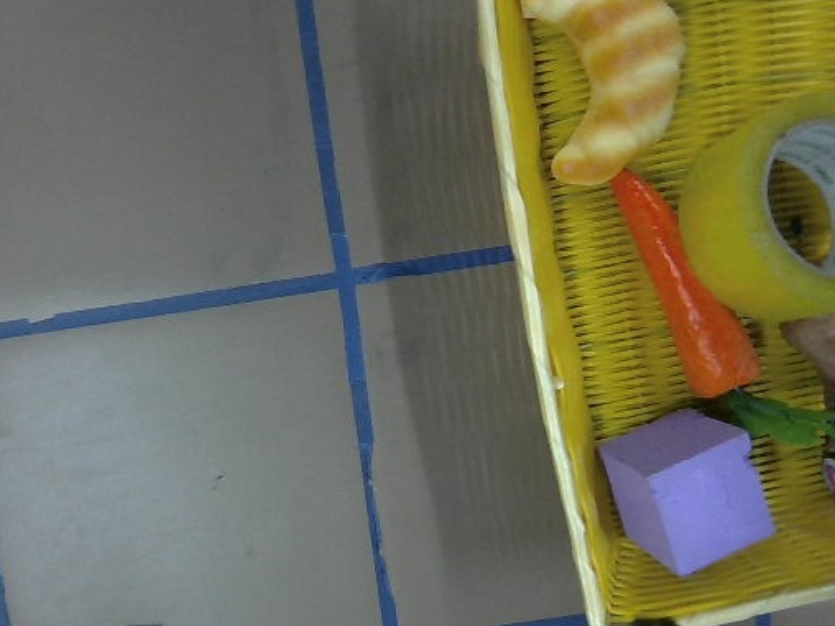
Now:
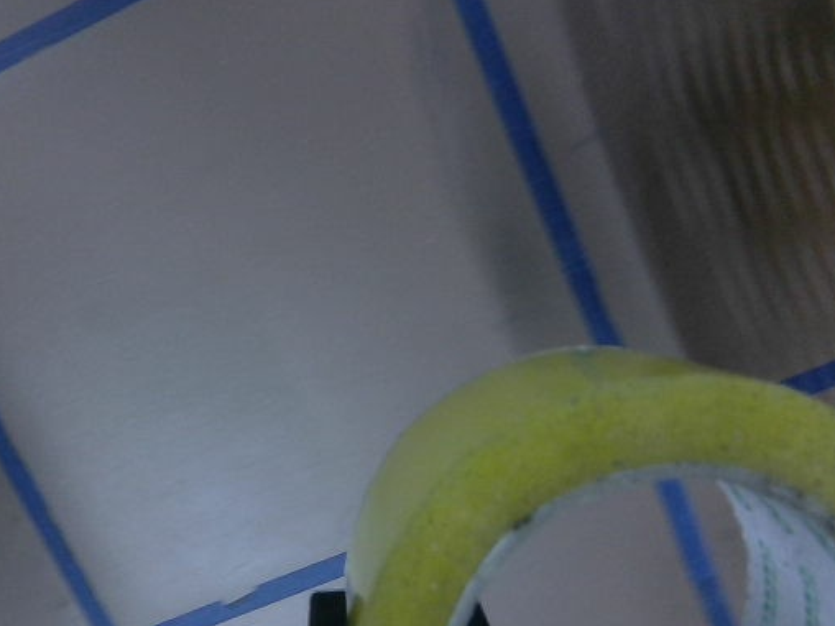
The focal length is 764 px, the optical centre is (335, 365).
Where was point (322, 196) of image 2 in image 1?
[169, 54]
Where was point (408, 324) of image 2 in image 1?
[204, 156]
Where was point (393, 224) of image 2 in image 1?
[210, 86]
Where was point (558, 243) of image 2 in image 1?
[311, 130]
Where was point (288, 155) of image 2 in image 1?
[153, 20]
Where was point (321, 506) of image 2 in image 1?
[116, 268]
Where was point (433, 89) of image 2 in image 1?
[255, 6]
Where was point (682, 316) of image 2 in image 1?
[379, 199]
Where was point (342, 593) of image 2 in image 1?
on the gripper
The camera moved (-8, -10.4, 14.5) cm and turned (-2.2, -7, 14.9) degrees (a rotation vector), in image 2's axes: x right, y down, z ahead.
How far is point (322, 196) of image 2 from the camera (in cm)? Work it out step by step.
Same point in image 1: (169, 54)
Lens distortion: small
Corrected for the turn = (169, 54) rotated by (2.2, 7, -14.9) degrees = (185, 69)
Parallax in x = 185 - 322 = -137 px
Pixels from centre = 185 - 335 = -150 px
Depth = (focal length * move right - pixels from centre * move ahead) / parallax = (764 * (-8) - (-150) * 14.5) / (-137) = (-6112 - (-2175)) / (-137) = -3937 / (-137) = 28.7 cm
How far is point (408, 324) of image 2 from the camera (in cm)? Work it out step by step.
Same point in image 1: (204, 156)
Lens distortion: small
Corrected for the turn = (204, 156) rotated by (2.2, 7, -14.9) degrees = (244, 157)
Parallax in y = 157 - 324 = -167 px
Pixels from centre = 157 - 365 = -208 px
Depth = (focal length * move down - pixels from centre * move ahead) / parallax = (764 * (-10.4) - (-208) * 14.5) / (-167) = (-7945.6 - (-3016)) / (-167) = -4929.6 / (-167) = 29.5 cm
